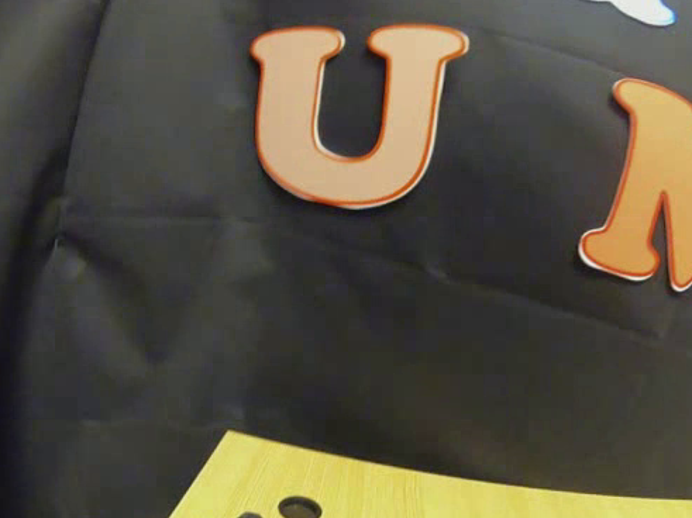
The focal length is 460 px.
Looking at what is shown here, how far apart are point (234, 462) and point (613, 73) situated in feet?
2.66

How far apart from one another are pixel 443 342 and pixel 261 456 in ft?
1.03

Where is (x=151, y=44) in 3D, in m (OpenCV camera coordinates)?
(-0.283, -0.404, 0.592)

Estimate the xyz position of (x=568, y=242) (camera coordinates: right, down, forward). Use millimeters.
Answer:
(294, -38, 552)

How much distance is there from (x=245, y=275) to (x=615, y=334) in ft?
1.78

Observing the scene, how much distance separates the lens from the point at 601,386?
0.57 metres

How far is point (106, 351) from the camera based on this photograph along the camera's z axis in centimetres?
64.1

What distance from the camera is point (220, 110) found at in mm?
620

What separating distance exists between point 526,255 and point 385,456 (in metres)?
0.41

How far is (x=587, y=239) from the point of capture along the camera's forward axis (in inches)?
21.44

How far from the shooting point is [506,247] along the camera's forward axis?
0.57m

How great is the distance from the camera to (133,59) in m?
0.59

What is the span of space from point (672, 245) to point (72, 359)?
0.93m

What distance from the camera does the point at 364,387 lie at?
631 mm

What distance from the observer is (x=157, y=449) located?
0.66m

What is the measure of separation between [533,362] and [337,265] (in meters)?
0.32

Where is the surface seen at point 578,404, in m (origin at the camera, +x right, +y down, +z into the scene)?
(0.356, 0.226, 0.581)

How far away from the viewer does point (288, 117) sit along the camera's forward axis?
23.92 inches
